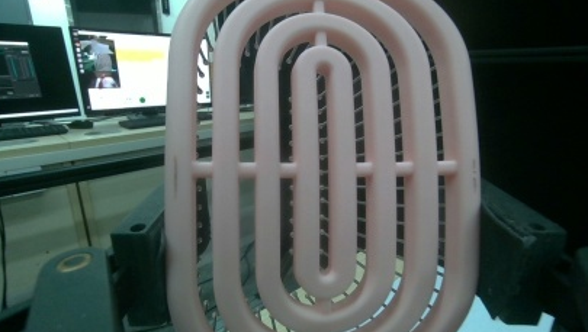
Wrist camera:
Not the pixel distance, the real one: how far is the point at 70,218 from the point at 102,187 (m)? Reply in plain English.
The distance of the point at 70,218 from the point at 102,187 is about 0.143 m.

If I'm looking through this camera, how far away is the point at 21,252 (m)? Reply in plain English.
The distance from the camera to the point at 21,252 is 0.999 m.

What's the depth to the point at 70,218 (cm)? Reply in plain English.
The point at 70,218 appears at a camera distance of 108.4 cm.

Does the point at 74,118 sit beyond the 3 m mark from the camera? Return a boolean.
False

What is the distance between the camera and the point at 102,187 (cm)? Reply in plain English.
The point at 102,187 is at a depth of 114.3 cm.

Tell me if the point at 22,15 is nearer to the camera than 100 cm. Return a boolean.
False

